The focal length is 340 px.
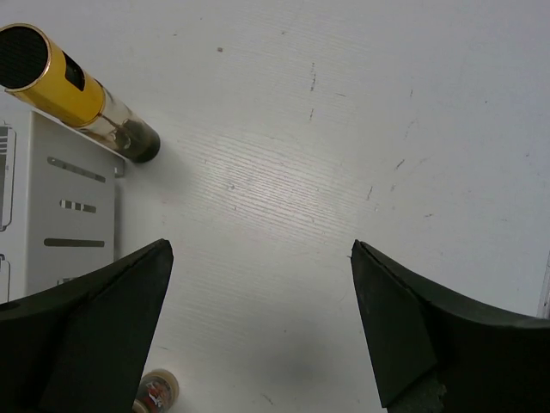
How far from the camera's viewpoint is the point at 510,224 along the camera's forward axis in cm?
34.1

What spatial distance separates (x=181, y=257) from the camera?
35.1 centimetres

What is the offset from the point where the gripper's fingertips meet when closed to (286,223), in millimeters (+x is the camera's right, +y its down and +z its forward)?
(18, -4, 201)

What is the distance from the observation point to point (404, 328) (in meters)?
0.091

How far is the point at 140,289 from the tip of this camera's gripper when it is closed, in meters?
0.054

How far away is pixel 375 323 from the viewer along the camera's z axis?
11.6 cm

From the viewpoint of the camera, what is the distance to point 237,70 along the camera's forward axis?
372 millimetres

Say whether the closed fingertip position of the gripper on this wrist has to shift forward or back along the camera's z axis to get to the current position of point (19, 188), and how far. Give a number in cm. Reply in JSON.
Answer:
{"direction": "forward", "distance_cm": 8.1}

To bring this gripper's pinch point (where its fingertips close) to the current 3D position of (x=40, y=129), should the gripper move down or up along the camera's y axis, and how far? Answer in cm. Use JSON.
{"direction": "up", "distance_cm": 7.7}

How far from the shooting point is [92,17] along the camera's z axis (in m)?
0.388

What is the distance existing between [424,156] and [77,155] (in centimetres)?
33.3

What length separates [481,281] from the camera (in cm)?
33.5

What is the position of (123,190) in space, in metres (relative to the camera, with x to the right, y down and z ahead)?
(-0.164, -0.023, 0.362)

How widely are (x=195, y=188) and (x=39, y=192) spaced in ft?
0.479

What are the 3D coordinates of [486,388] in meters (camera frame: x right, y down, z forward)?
(0.038, 0.032, 0.060)

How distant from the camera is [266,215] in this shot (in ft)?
1.156

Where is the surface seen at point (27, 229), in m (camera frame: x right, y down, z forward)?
(-0.170, 0.012, 0.229)

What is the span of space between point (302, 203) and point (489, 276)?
0.661ft

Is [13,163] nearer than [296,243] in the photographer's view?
Yes

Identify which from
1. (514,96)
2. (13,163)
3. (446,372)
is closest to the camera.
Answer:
(446,372)

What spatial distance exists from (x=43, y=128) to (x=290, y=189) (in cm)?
22.0

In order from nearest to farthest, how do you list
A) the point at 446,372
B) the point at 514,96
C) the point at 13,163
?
the point at 446,372
the point at 13,163
the point at 514,96

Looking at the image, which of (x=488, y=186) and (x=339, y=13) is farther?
(x=339, y=13)

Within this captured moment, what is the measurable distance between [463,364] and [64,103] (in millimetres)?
258

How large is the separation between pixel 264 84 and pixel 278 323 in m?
0.255

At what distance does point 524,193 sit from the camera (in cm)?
34.4

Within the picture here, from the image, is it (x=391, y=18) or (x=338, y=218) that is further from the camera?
(x=391, y=18)
